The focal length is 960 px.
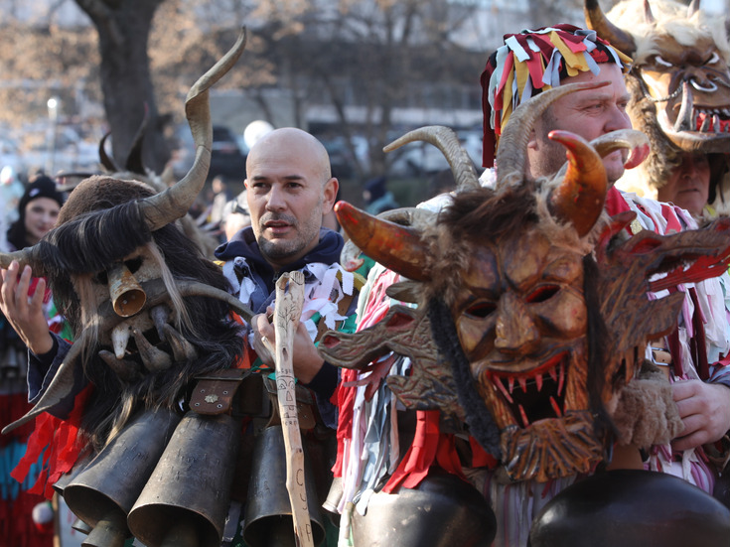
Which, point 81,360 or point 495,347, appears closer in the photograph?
point 495,347

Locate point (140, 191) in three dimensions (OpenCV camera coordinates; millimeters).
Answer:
(-824, -303, 3498)

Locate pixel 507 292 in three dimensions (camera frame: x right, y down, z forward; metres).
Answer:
(0.32, 0.04, 2.16)

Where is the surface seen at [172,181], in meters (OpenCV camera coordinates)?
(-1.30, -0.62, 6.42)

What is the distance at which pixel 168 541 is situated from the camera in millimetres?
2858

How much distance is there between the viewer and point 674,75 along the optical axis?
4.31 metres

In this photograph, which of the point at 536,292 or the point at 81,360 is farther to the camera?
the point at 81,360

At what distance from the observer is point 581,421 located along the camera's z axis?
7.05 ft

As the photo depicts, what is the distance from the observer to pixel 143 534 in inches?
113

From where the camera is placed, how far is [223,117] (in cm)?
2930

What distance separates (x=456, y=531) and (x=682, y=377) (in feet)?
2.51

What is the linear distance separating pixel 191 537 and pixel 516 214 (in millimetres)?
1444

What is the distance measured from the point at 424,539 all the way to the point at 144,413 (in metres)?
1.21

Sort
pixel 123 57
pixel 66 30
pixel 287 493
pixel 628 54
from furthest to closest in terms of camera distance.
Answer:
pixel 66 30 → pixel 123 57 → pixel 628 54 → pixel 287 493

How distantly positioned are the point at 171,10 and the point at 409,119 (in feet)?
29.8

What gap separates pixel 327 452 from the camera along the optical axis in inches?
123

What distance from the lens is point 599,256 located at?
2.25 meters

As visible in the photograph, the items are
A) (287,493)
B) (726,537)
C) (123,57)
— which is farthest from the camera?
(123,57)

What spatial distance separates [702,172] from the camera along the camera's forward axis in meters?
4.46

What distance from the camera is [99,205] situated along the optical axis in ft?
11.1

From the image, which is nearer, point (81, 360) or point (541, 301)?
point (541, 301)

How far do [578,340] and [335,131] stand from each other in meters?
23.8

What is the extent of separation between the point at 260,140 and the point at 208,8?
2218 cm
